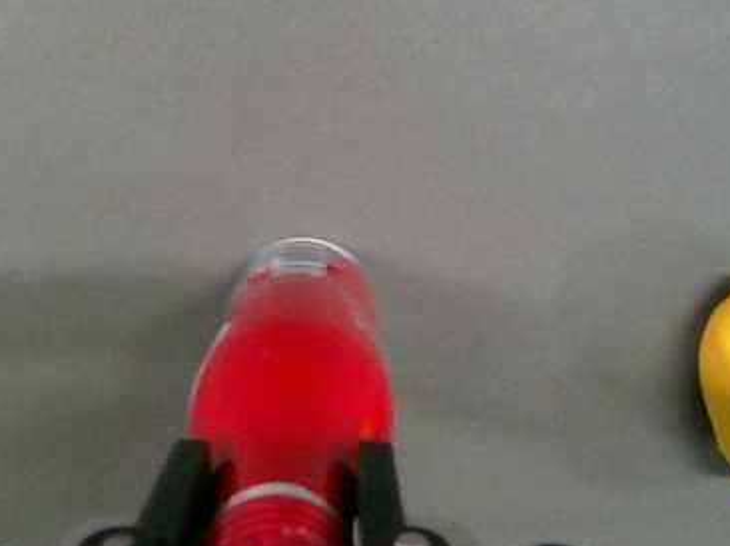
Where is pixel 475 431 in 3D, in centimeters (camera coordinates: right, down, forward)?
(4.5, 6.4, 32.2)

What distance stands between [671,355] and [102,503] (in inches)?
9.49

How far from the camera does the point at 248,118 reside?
11.27 inches

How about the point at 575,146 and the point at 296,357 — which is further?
the point at 575,146

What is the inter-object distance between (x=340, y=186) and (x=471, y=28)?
0.252 ft

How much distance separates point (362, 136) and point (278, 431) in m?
0.167

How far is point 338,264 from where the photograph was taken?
26.4cm

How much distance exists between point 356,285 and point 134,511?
0.150m

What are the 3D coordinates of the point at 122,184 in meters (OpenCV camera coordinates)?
(-0.093, -0.034, 0.289)

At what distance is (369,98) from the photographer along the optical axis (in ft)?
0.943

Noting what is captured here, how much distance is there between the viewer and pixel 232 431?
0.149 metres

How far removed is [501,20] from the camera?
284 millimetres

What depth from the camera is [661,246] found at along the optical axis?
309 millimetres

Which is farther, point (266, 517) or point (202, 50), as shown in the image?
point (202, 50)

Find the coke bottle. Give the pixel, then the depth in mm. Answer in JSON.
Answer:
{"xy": [288, 391], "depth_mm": 156}

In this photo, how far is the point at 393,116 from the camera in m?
0.290

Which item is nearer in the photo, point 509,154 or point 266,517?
point 266,517

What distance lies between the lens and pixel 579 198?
0.990 ft
